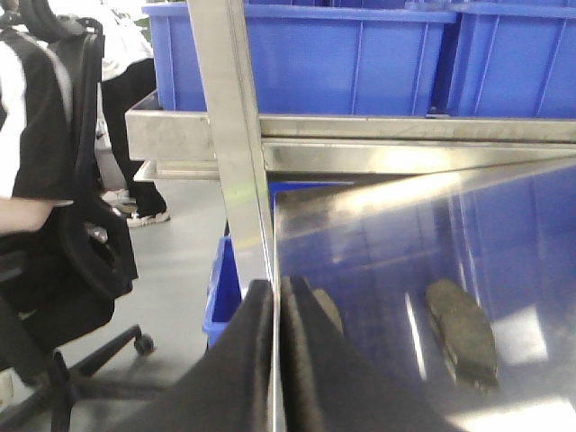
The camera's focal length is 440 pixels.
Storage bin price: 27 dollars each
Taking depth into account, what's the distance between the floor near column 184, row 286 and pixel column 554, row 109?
about 1473 mm
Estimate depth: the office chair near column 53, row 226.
about 875 mm
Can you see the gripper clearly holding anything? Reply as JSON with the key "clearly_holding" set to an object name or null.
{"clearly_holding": null}
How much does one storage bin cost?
One storage bin costs 27 dollars.
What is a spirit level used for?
A spirit level is used to check whether a surface is perfectly horizontal or vertical.
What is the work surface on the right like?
It is a smooth, shiny surface that reflects light and blue from its surroundings.
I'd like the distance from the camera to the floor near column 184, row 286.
about 1813 mm
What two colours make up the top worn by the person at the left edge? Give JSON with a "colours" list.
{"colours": ["black", "white"]}
